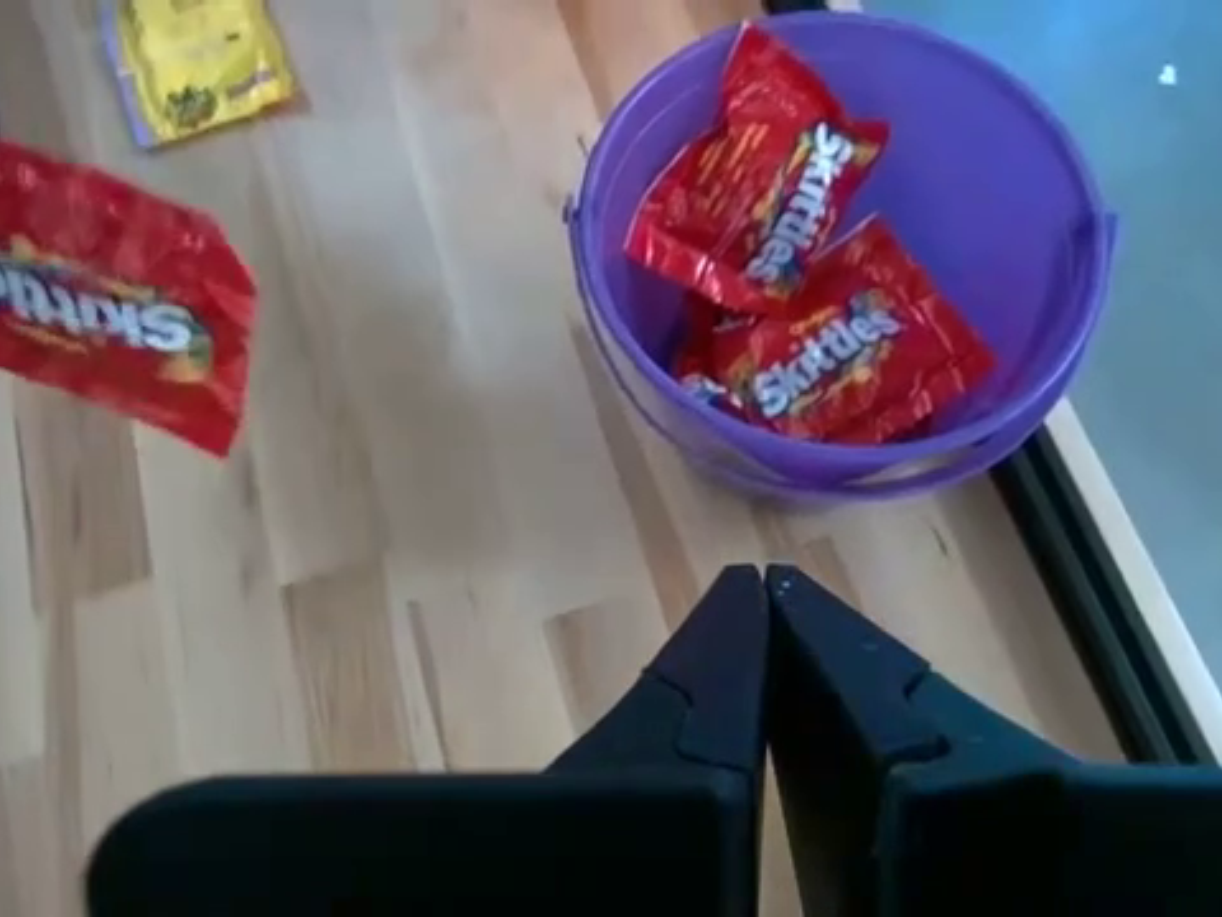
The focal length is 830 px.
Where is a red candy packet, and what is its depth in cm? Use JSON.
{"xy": [75, 281], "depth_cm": 18.8}
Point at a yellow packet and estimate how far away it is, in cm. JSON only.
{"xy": [199, 54], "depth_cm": 37.6}
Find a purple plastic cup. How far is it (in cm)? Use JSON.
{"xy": [978, 187], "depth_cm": 26.8}
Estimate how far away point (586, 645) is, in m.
0.305
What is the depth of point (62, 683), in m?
0.297
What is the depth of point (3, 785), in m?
0.285
